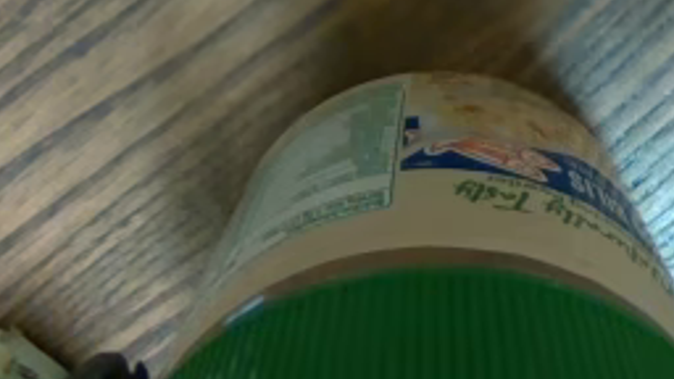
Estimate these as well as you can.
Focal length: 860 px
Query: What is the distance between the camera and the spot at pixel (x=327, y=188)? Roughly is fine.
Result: 4 inches
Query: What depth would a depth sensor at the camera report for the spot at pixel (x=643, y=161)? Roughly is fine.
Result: 6 inches
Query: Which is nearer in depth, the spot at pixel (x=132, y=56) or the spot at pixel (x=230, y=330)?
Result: the spot at pixel (x=230, y=330)
